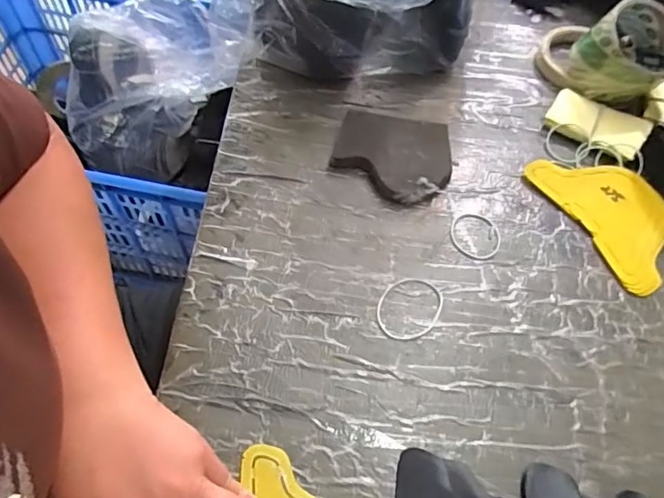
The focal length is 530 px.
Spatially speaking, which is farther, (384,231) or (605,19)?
(605,19)

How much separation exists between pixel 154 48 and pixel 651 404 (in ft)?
2.663

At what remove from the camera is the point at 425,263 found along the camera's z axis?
1.474 feet

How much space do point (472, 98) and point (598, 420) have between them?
1.091 ft

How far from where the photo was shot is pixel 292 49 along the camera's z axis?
0.528 meters

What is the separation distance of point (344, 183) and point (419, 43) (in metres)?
0.184

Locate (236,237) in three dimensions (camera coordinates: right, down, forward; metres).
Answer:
(-0.081, -0.010, 0.445)

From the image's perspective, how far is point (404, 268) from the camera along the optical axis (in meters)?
0.445

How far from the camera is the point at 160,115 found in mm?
849

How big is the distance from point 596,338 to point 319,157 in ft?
0.928

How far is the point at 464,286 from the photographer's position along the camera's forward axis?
1.438ft

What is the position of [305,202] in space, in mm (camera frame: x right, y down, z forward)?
(-24, -42, 470)

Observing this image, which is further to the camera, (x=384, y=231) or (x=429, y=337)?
(x=384, y=231)

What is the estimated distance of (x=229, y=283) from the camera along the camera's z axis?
0.421m

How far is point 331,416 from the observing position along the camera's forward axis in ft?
1.231

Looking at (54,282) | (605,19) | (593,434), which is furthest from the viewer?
(605,19)

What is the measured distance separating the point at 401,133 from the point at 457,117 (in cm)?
7.5

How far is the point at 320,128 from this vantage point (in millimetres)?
513

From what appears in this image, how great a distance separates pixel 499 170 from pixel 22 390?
0.424 metres

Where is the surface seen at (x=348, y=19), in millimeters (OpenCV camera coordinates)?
(16, -211, 486)

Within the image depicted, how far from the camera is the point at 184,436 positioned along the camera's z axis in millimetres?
311

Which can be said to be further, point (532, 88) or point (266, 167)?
point (532, 88)

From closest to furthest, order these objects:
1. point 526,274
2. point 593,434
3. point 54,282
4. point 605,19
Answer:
point 54,282 → point 593,434 → point 526,274 → point 605,19
